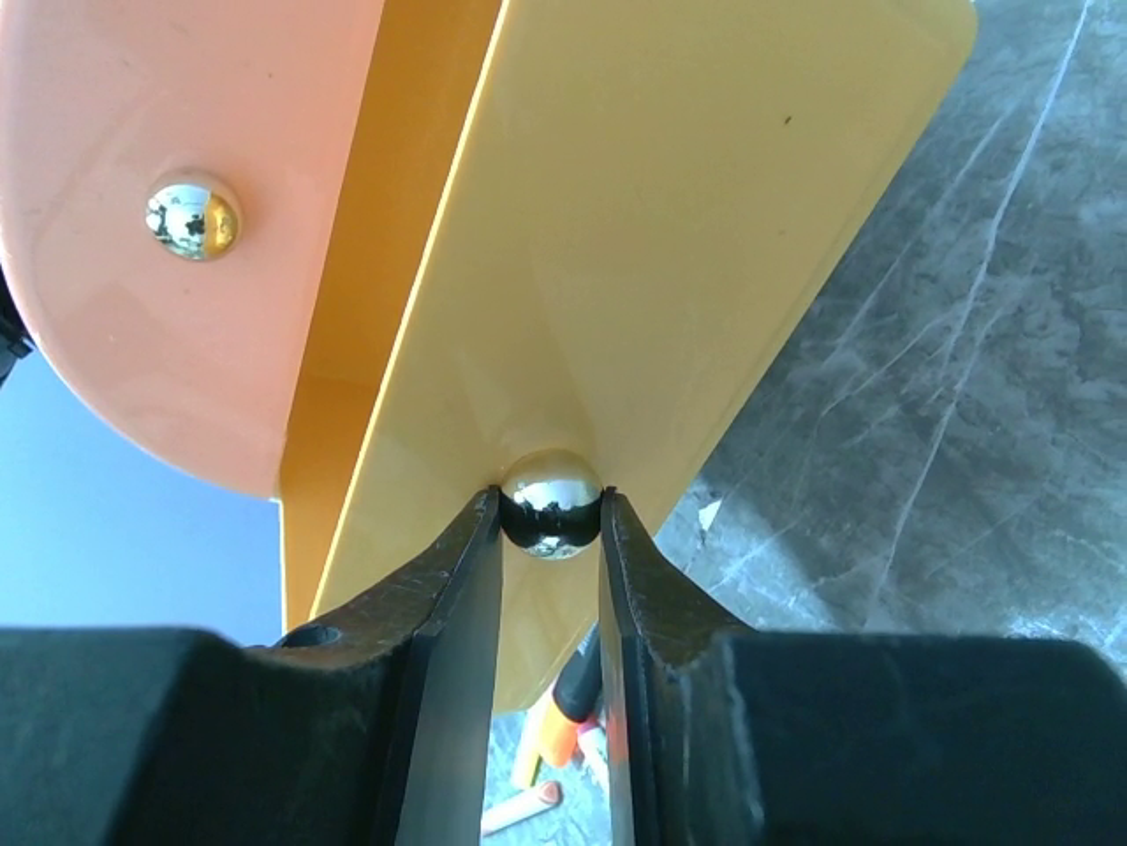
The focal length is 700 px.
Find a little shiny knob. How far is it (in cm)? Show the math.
Pixel: (550, 492)
Endpoints: (551, 450), (551, 559)
Size in pixels = 559 - 450 = 109 px
Real size ≈ 2.2 cm
Depth = focal length × real size / size in pixels = 700 × 2.2 / 109 = 14.1 cm
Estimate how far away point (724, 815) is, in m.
0.028
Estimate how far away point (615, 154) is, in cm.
11.0
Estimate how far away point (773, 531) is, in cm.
27.3
